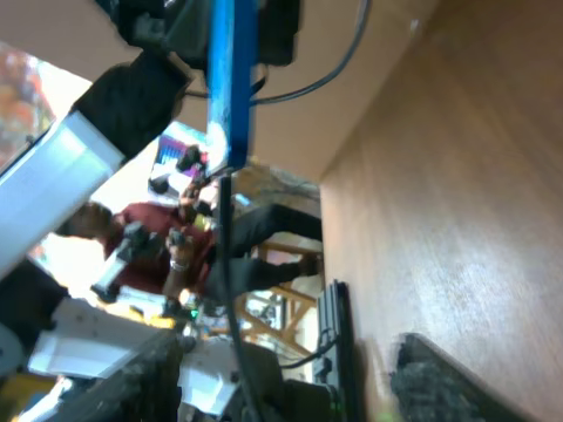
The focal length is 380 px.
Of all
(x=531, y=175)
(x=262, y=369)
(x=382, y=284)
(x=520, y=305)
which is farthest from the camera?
(x=382, y=284)

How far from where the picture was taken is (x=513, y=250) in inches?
13.09

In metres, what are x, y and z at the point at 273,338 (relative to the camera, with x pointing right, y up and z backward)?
(-0.044, -0.777, -2.328)

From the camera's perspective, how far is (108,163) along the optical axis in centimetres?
30.2

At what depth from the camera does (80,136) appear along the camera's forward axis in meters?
0.292

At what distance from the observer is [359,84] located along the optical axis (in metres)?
0.747

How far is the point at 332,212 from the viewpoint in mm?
761

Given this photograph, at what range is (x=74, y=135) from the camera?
0.955 feet

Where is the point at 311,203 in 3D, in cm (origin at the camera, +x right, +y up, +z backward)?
(19.2, 4.8, -241.2)

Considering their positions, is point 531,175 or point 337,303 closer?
point 531,175

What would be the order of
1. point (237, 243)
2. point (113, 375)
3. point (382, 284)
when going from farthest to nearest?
point (237, 243), point (382, 284), point (113, 375)

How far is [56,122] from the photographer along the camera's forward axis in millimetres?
292

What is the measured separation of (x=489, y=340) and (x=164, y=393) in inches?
12.89

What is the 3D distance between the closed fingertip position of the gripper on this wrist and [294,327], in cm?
215.8

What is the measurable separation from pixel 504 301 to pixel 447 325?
0.070 metres

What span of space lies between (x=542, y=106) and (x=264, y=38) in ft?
0.967

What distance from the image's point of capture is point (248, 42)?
109mm

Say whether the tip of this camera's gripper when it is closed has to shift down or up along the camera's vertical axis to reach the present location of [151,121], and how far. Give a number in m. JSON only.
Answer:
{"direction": "up", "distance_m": 0.103}

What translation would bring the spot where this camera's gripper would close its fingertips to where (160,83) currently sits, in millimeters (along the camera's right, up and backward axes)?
(-92, 128, -187)

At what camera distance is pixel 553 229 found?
303 millimetres

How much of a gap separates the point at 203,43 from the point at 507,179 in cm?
31.4

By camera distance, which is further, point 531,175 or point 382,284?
point 382,284

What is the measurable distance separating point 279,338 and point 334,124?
176.0 centimetres

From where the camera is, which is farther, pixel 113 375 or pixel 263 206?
pixel 263 206

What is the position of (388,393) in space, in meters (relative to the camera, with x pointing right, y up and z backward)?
(0.121, -0.205, -0.422)

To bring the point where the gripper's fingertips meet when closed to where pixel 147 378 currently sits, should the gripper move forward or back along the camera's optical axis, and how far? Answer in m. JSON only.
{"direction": "back", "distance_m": 0.023}

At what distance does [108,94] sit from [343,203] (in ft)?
1.670
